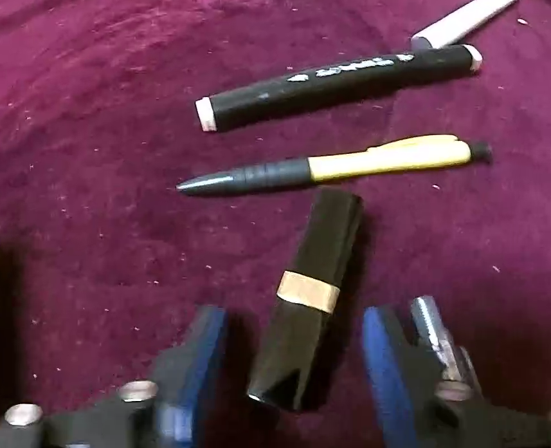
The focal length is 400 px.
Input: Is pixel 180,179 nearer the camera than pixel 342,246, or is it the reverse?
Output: pixel 342,246
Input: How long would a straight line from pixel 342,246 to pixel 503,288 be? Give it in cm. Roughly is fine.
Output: 7 cm
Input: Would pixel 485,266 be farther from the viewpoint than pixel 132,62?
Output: no
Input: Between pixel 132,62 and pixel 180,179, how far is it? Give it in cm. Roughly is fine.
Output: 9 cm
